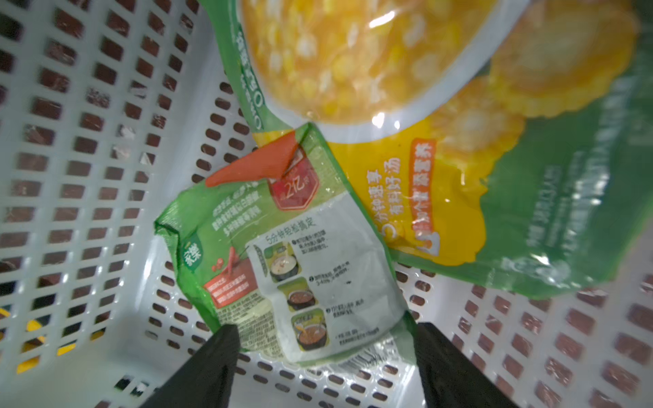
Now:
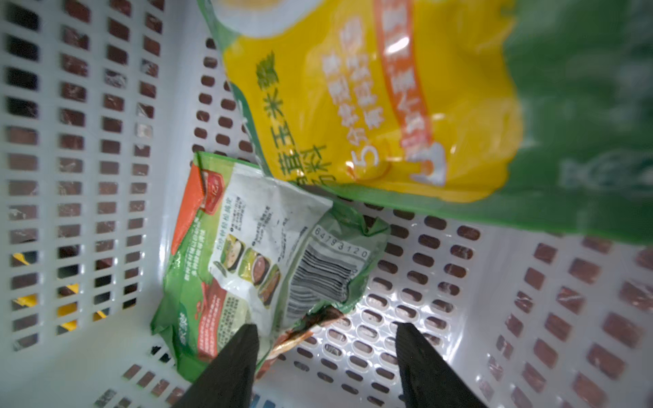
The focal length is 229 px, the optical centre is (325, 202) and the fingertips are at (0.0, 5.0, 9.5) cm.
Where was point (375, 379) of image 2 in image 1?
[349, 394]
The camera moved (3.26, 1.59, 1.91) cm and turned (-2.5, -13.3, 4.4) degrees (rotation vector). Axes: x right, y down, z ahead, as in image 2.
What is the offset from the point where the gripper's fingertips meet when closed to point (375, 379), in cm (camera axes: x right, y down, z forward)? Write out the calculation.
Same point in image 1: (349, 394)
Lens distortion: small
Without the rotation = (349, 394) rotated by (2.5, 13.3, -4.4) degrees = (418, 384)
Shift in x = 418 - 375 = 43 px
Pixels from centre = 418 - 325 = 93 px
Depth = (focal length * move right - pixels from centre * move ahead) / shift = (229 * 3.26 - 93 * 1.91) / 43 = (746.54 - 177.63) / 43 = 568.91 / 43 = 13.2 cm
Right of the camera ≈ 2.9 cm
Down from the camera ≈ 9.6 cm
Offset = (right, down, depth) - fingertips = (2.9, 9.6, 13.2) - (0.0, 5.0, 9.5) = (2.9, 4.6, 3.7) cm
Would closing now pinch that exact spot? no
